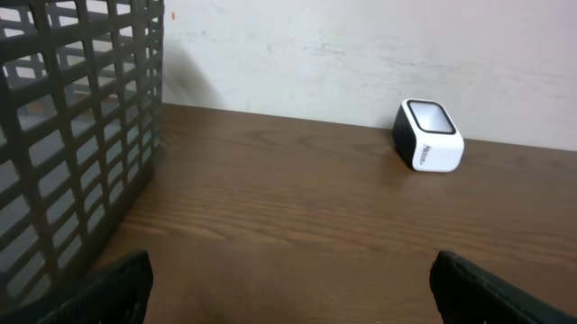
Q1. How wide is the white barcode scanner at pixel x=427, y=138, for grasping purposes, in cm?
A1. Roughly 11.3 centimetres

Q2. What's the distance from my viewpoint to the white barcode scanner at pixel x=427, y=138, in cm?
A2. Roughly 47.0 centimetres

